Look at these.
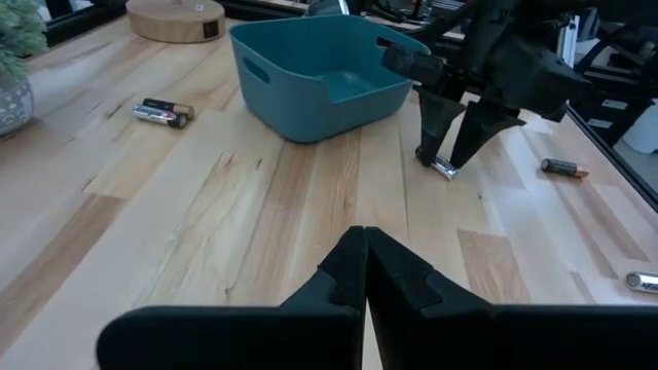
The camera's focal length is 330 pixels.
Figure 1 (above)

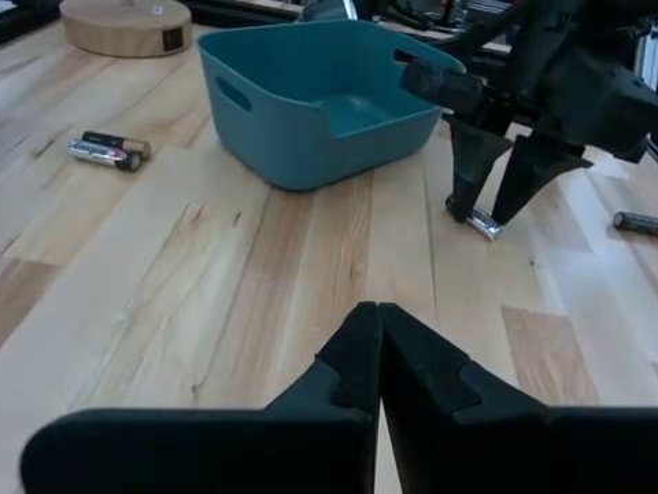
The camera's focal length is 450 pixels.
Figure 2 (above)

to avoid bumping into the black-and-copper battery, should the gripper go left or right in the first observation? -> left
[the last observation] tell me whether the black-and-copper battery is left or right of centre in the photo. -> right
